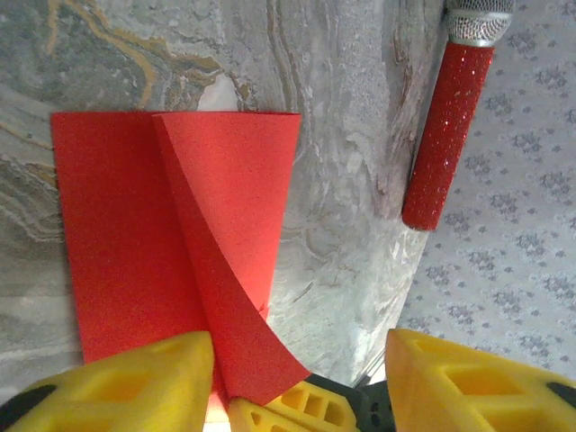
**Question:** how much distance between gripper fingers and the tube at [446, 135]
**Answer:** 294 mm

**Question:** In the wrist cam, what up/down offset separates the end effector's pointing axis from the paper at [135, 234]?
**Answer:** 21 mm up

**Question:** What distance separates the paper at [135, 234] from the camera?
**Answer:** 106 mm

